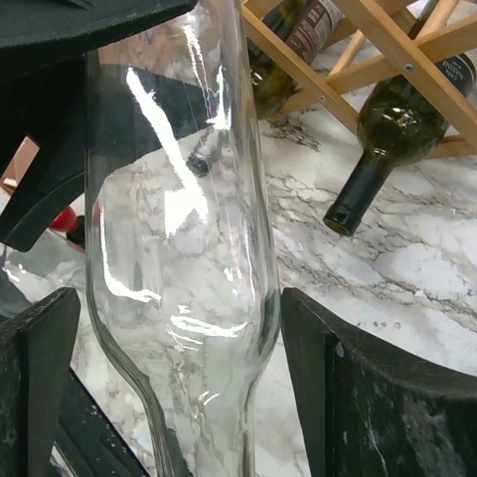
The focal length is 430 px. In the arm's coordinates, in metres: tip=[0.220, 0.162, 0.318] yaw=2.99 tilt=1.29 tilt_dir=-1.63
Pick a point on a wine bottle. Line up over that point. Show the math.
Wine bottle: at (402, 126)
Going straight down, the gripper lands at: (180, 296)
Offset right in the image: about 0.124 m
Offset up in the image: about 0.191 m
Image right, in the arm's axes = (cos(yaw), sin(yaw)) = (cos(2.99), sin(2.99)) = (-0.989, 0.151)
Image up, in the arm's axes = (-sin(yaw), cos(yaw)) = (-0.151, -0.989)
Move = offset right * image right + offset up * image up = 0.124 * (-0.989, 0.151) + 0.191 * (-0.151, -0.989) = (-0.151, -0.170) m
New position = tip + move = (0.220, 0.162) + (-0.151, -0.170) = (0.069, -0.008) m
Length of the move = sqrt((-0.151)^2 + (-0.170)^2) = 0.227 m
Lined up before the move (within 0.02 m)? 0.227 >= 0.02, so no
